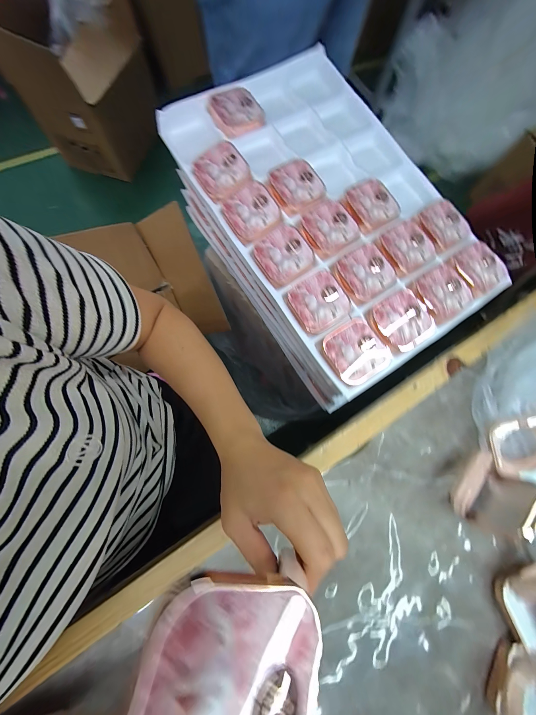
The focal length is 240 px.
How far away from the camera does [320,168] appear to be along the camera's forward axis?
43.5 centimetres

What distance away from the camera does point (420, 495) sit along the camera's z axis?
318 mm

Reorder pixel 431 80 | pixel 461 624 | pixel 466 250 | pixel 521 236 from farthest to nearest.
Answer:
pixel 431 80, pixel 521 236, pixel 466 250, pixel 461 624

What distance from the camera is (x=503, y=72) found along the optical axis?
106.6 centimetres

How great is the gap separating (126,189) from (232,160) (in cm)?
120.6

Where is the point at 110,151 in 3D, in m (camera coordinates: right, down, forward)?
(-0.688, -0.901, 1.078)

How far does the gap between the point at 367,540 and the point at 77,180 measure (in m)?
1.87

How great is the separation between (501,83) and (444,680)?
6.563ft

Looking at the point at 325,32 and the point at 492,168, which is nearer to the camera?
the point at 325,32

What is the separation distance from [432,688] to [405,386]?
1.187 feet

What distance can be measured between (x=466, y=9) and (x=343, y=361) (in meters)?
1.72

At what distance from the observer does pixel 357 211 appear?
1.244 feet

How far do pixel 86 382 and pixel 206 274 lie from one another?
53.6 centimetres

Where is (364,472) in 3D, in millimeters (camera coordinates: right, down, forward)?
(132, 157, 319)

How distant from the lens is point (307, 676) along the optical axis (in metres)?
0.10

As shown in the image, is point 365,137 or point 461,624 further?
point 365,137

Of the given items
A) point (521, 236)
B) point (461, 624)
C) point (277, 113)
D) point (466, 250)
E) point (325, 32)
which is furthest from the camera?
point (521, 236)

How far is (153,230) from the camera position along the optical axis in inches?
26.69

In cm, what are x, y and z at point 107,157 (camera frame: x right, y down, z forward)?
(-71.8, -89.7, 110.5)

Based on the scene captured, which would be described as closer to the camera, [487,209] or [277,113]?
[277,113]

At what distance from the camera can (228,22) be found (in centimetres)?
43.9

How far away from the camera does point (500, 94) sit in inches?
44.69

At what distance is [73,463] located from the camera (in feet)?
0.62
